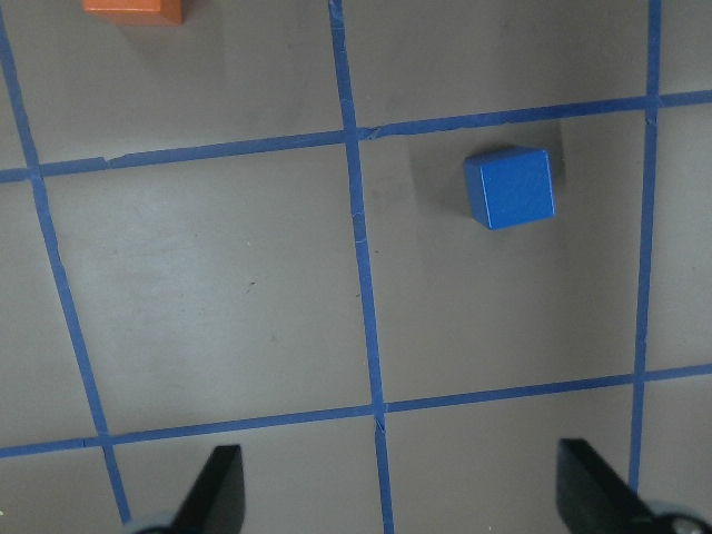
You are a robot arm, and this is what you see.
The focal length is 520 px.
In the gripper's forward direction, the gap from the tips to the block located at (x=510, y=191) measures 21.9cm.
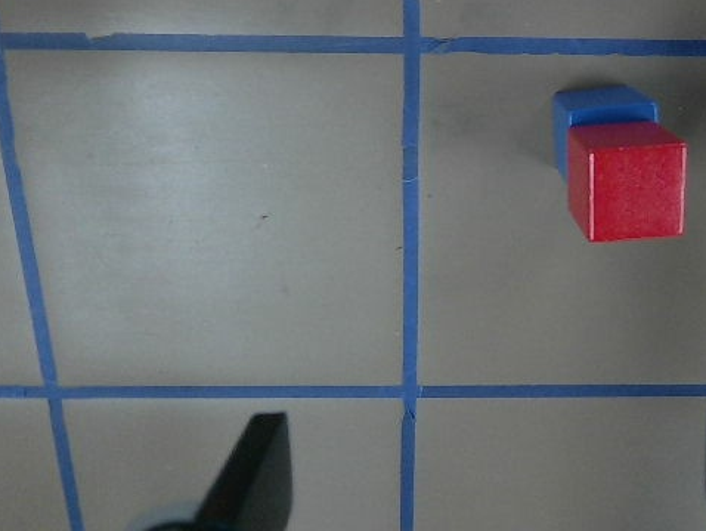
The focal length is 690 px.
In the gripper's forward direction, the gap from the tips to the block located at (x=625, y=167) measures 18.6cm.
